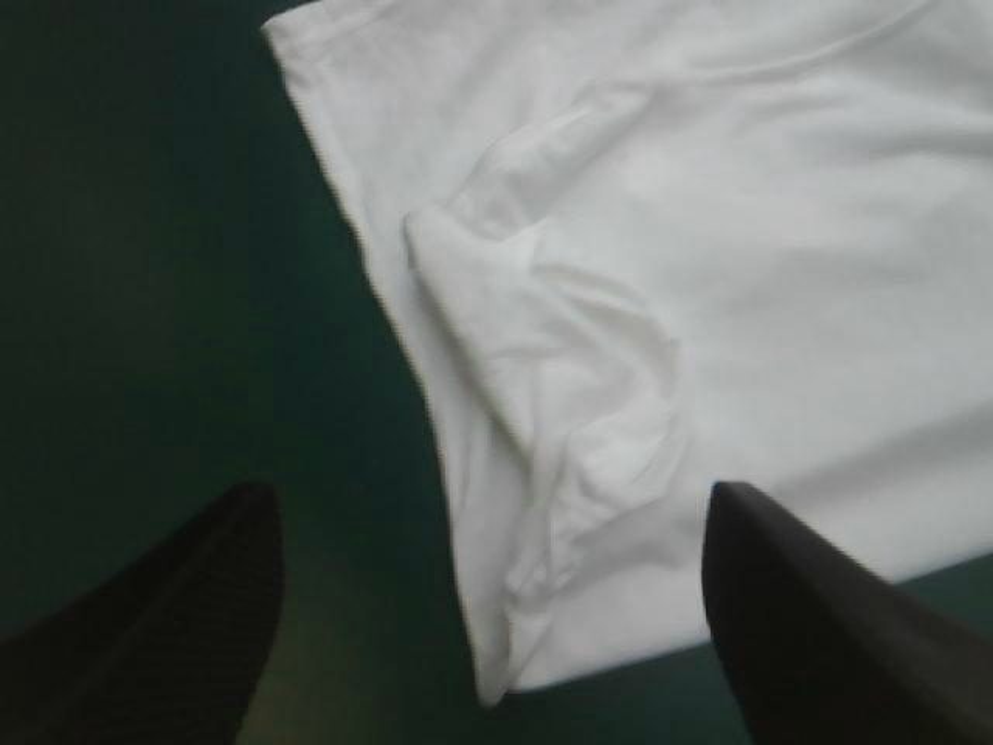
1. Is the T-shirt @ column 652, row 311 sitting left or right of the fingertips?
Right
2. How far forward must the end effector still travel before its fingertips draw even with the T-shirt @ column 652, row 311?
193mm
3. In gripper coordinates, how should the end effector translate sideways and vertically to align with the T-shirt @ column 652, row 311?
66mm right, 30mm down
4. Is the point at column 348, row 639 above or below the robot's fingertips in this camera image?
Below
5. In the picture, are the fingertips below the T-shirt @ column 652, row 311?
Yes
